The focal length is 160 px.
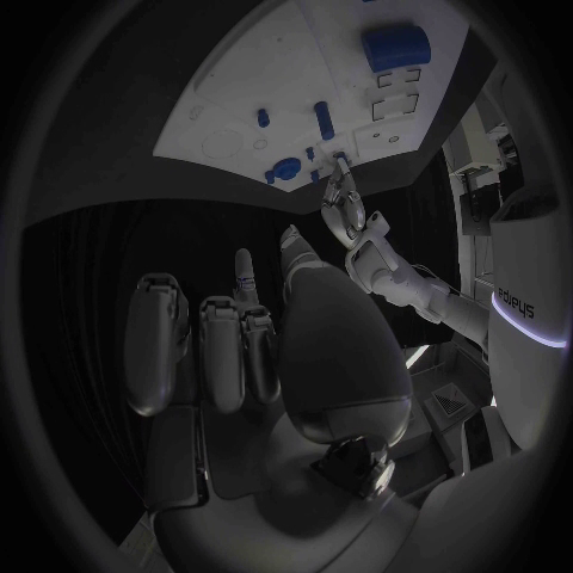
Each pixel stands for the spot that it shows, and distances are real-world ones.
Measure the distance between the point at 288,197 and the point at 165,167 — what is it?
408 mm

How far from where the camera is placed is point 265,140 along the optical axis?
0.21 m

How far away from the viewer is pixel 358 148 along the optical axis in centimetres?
26.1

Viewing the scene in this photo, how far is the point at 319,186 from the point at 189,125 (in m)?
0.43

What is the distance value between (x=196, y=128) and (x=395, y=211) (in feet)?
4.63

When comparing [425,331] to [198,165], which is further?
[425,331]

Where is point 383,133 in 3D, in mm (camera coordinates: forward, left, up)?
(204, -181, 221)

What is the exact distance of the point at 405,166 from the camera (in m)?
0.36

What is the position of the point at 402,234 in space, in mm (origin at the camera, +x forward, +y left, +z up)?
(1080, -990, 339)

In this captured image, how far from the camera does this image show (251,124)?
0.516 feet

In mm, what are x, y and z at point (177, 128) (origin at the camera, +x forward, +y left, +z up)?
(130, 127, 152)

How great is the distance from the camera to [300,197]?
1.822 feet

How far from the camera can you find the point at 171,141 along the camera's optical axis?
145mm

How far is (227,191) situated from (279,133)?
0.724ft

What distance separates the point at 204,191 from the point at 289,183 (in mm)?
222

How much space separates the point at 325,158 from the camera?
300mm

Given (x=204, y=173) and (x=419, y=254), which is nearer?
(x=204, y=173)

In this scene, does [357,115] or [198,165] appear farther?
[198,165]

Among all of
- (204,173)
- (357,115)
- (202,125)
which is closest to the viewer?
(202,125)

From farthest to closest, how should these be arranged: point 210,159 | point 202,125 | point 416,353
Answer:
1. point 416,353
2. point 210,159
3. point 202,125

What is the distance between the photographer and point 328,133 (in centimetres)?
14.7

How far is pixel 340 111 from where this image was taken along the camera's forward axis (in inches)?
6.61

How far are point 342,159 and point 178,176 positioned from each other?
1.053 feet
